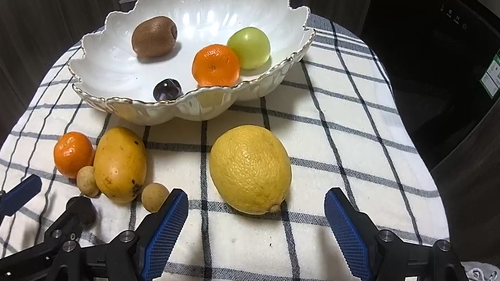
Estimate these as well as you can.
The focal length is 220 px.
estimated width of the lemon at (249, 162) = 2.0 in
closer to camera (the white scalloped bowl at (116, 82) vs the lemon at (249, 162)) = the lemon
